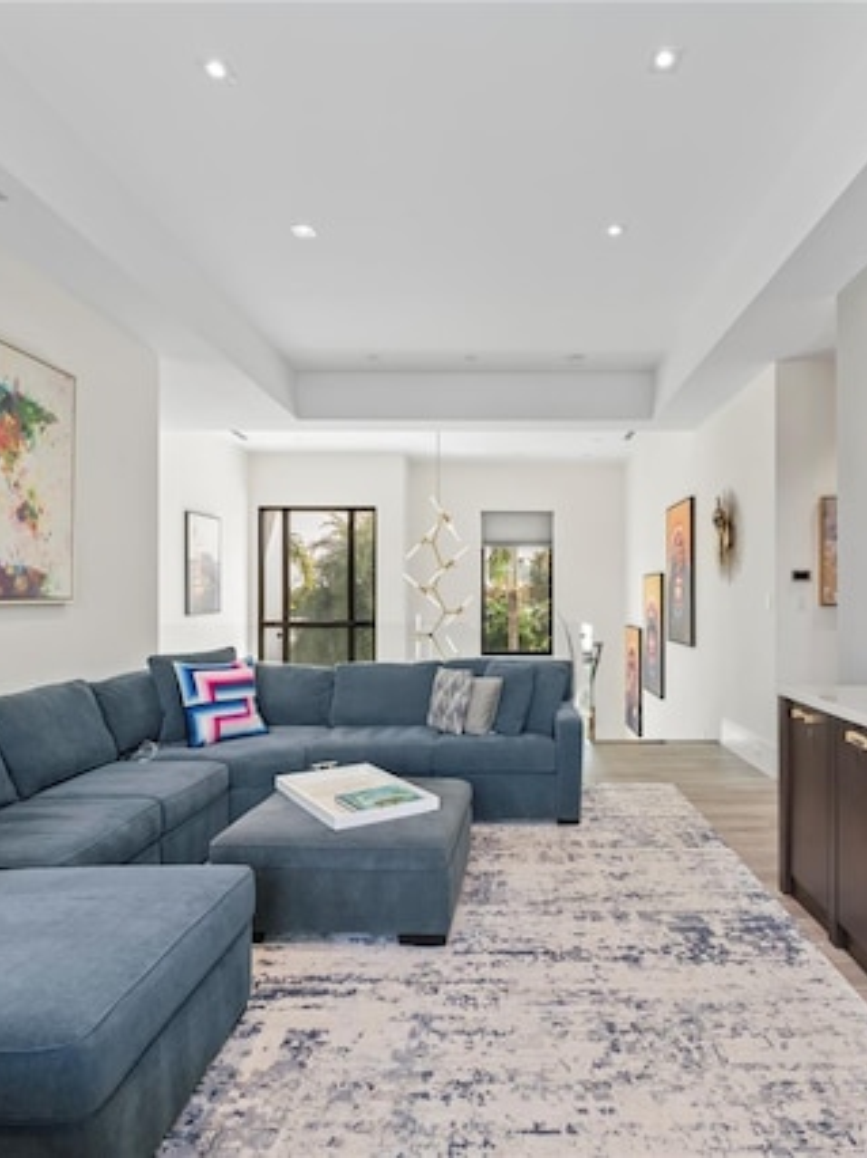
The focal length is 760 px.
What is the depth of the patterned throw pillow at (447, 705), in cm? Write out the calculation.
Edge pixels: (456, 668), (443, 733)
True size: about 37.7 cm
Size in pixels = sqrt((456 - 443)^2 + (733 - 668)^2) = 66 px
Distance from the camera = focal length * true size / size in pixels = 760 * 37.7 / 66 = 434.1 cm
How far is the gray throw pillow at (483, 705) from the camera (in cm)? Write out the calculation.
Edge pixels: (489, 676), (477, 735)
True size: about 33.6 cm
Size in pixels = sqrt((489 - 477)^2 + (735 - 676)^2) = 60 px
Distance from the camera = focal length * true size / size in pixels = 760 * 33.6 / 60 = 425.6 cm
